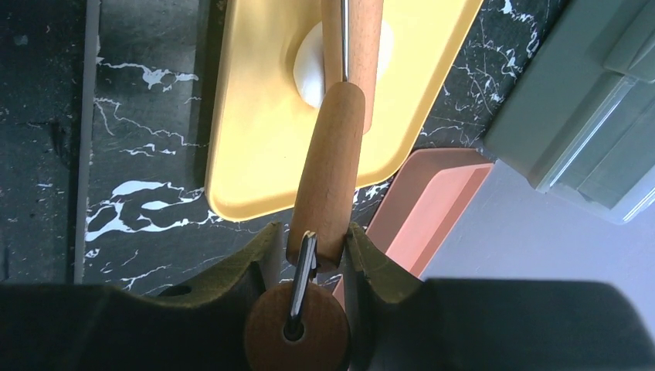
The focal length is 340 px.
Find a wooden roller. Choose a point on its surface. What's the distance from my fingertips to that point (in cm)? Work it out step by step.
Where the fingertips would meet: pixel (310, 228), depth ≈ 14.9 cm
Wooden roller: pixel (326, 188), depth ≈ 13.0 cm
Ahead = object depth − fingertip depth = 13.0 − 14.9 = -1.9 cm
Right of the fingertips ≈ 0.7 cm
Down from the fingertips ≈ -1.8 cm
Distance = √(ahead² + right² + down²) = √((-1.9)² + 0.7² + (-1.8)²) = 2.7 cm
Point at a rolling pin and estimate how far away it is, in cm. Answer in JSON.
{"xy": [362, 52], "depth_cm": 16.5}
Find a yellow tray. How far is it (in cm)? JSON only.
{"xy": [263, 127], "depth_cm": 21.5}
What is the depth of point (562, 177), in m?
0.45
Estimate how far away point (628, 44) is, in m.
0.38
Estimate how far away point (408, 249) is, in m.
0.56
